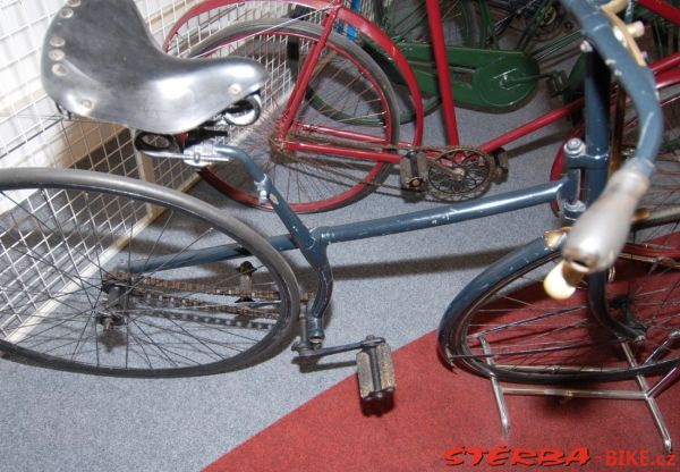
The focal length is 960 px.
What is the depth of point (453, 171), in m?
1.975
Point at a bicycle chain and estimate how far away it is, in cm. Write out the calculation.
Position in the image: (198, 288)
Edge pixels: (105, 281), (305, 302)
Size in the image = sqrt((305 - 105)**2 + (302 - 281)**2) = 201 px
Real size ~ 35.9 cm
Distance = focal length * real size / size in the image = 960 * 35.9 / 201 = 171.5 cm
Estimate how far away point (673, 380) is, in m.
1.805
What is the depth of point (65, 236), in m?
1.927
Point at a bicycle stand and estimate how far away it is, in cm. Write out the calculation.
Position in the image: (595, 393)
Edge pixels: (493, 388), (663, 390)
Size in the image = sqrt((663 - 493)**2 + (390 - 388)**2) = 170 px
Real size ~ 31.0 cm
Distance = focal length * real size / size in the image = 960 * 31.0 / 170 = 175.1 cm
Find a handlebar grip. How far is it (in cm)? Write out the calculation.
Position in the image: (605, 222)
Edge pixels: (577, 269), (638, 170)
Size in the image = sqrt((638 - 577)**2 + (269 - 170)**2) = 116 px
Real size ~ 11.6 cm
Distance = focal length * real size / size in the image = 960 * 11.6 / 116 = 96.0 cm
